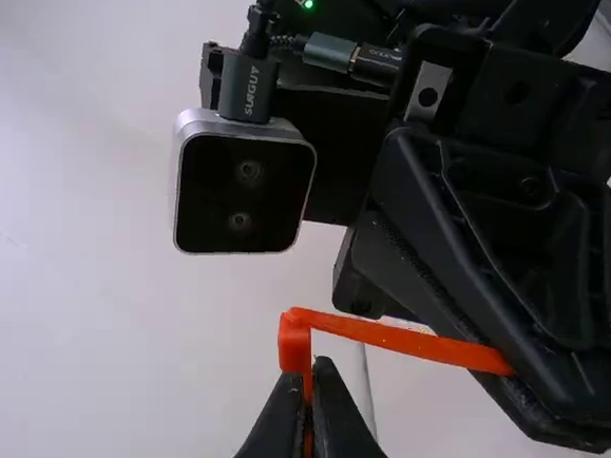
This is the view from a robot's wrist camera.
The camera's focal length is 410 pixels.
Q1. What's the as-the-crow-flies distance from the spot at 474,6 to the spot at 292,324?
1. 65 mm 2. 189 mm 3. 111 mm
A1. 2

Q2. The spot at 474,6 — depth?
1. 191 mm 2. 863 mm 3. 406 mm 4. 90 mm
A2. 1

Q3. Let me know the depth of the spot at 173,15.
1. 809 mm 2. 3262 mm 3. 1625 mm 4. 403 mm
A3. 1

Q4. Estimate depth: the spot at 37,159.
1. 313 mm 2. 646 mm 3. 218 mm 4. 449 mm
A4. 2

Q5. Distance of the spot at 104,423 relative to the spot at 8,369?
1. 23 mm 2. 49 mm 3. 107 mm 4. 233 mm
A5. 3

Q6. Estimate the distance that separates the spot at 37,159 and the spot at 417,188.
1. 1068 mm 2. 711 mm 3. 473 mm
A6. 2

